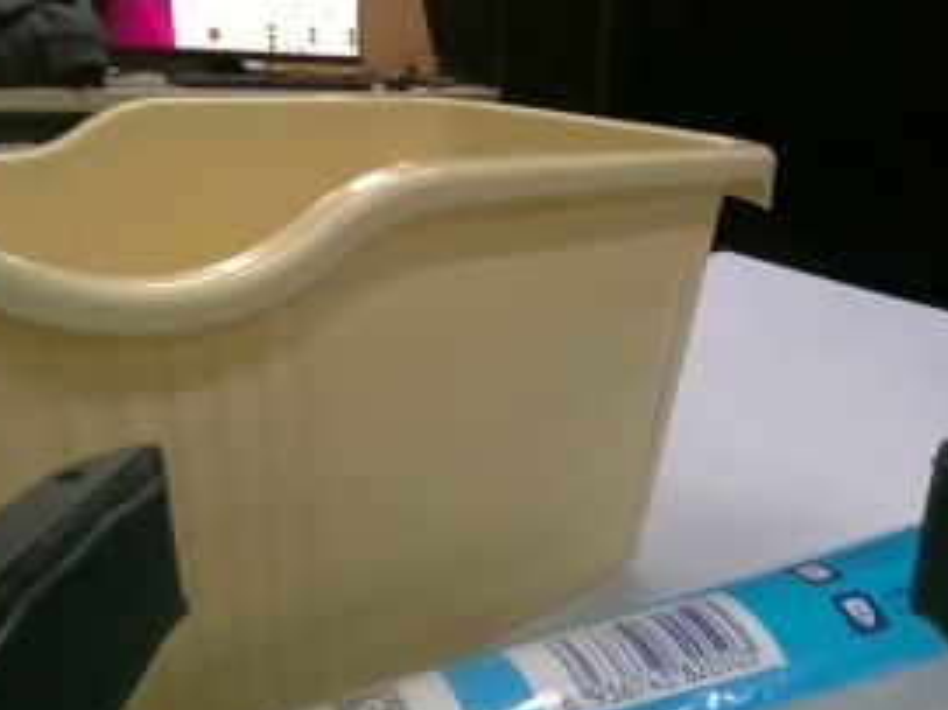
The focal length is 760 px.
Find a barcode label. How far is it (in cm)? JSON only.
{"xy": [697, 641], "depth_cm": 17.2}
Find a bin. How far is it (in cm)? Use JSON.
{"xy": [341, 292], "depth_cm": 15.5}
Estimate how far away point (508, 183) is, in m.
0.16
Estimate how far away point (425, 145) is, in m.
0.32
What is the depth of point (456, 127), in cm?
31.7
